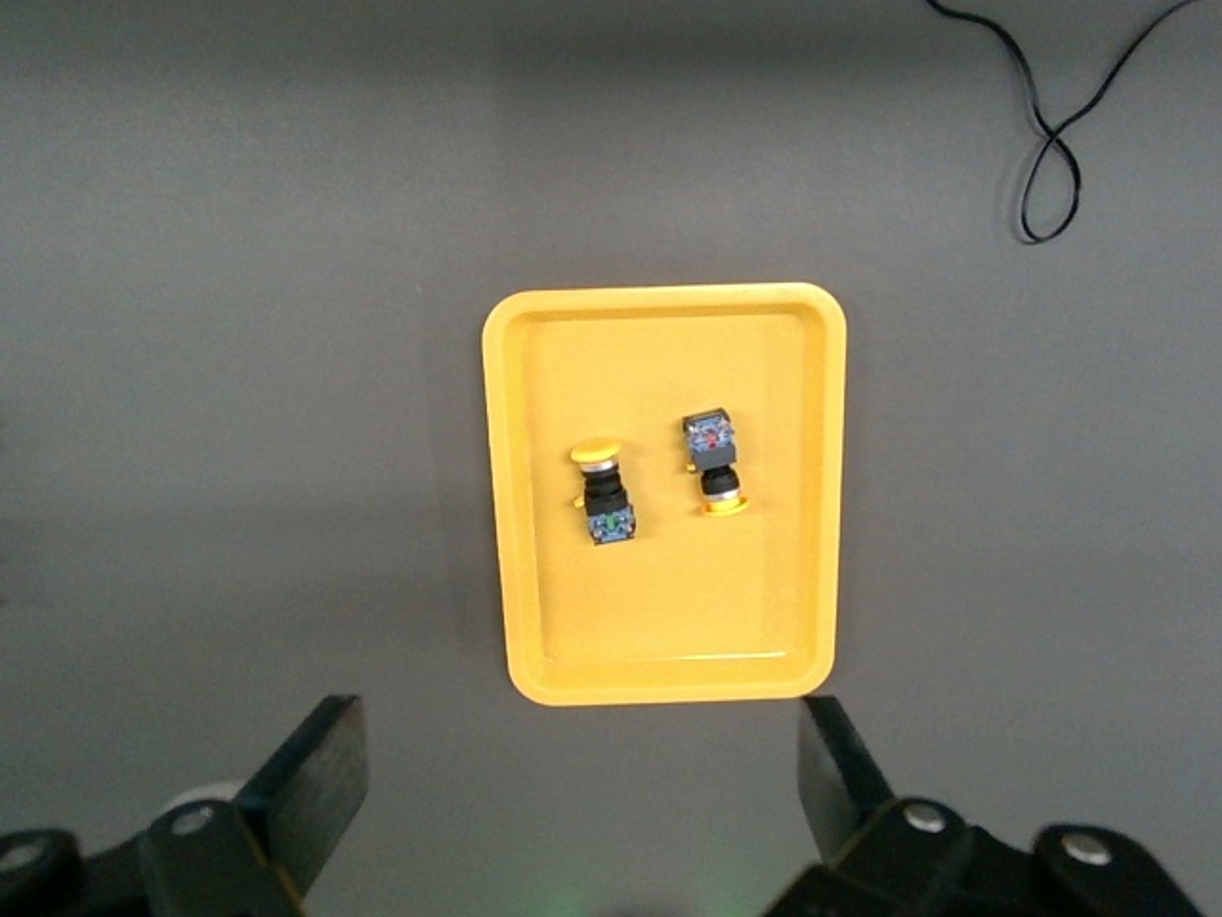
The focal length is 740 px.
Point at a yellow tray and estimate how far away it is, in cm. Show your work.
Position in the image: (701, 610)
Opposite edges: (662, 289), (675, 700)
Apparent span = √((675 − 662)² + (700 − 289)²) = 411 px
Real span ≈ 33.2 cm
Distance from the camera = focal length × real span ÷ apparent span = 740 × 33.2 ÷ 411 = 59.8 cm
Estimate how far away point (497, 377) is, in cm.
54.5
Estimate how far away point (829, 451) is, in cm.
56.0
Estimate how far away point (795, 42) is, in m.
0.519
